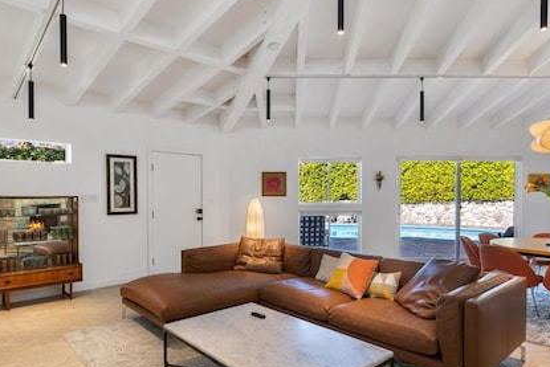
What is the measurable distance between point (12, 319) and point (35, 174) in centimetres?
176

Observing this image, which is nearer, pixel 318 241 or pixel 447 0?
pixel 447 0

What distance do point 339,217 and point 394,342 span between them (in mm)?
4267

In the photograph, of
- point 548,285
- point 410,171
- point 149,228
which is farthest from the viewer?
point 410,171

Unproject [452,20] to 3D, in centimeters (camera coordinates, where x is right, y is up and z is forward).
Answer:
(187, 171, 388)

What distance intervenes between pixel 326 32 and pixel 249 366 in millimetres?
3485

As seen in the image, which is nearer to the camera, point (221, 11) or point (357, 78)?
point (221, 11)

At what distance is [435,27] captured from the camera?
4.00 metres

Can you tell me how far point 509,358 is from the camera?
298 centimetres

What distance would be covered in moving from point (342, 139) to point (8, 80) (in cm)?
492

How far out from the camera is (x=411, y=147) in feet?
22.0

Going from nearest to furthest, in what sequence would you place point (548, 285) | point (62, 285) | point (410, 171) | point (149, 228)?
1. point (548, 285)
2. point (62, 285)
3. point (149, 228)
4. point (410, 171)

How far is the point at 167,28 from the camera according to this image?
376cm

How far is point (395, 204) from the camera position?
667 centimetres

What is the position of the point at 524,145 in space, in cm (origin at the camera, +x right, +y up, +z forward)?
(451, 69, 657)

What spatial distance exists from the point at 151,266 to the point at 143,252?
278mm

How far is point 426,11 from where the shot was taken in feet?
10.9

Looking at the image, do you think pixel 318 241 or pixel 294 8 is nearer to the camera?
pixel 294 8

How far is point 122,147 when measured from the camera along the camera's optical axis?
5513 mm

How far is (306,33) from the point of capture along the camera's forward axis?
13.3 feet

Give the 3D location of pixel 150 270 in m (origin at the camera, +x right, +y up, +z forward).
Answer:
(-1.91, -1.35, 5.79)

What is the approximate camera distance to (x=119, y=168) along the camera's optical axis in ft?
18.0

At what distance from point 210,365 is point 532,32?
14.1ft
